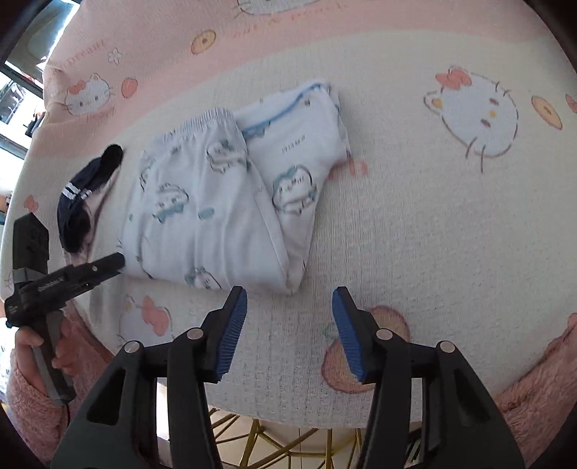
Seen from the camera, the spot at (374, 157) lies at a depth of 0.150 m.
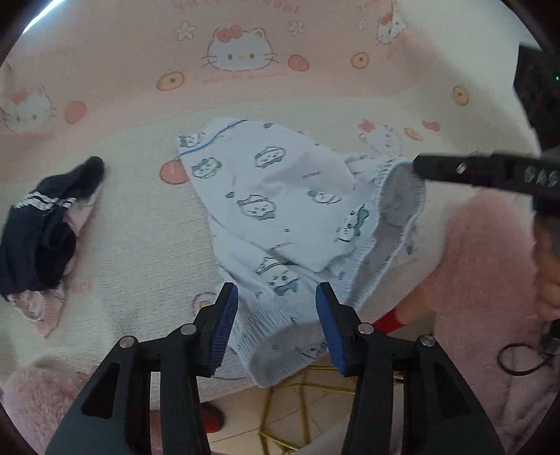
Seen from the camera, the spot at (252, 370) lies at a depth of 0.124 m.
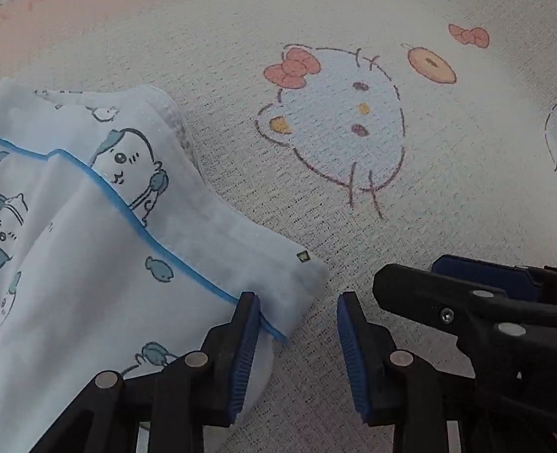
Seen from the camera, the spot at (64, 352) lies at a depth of 0.100 m.
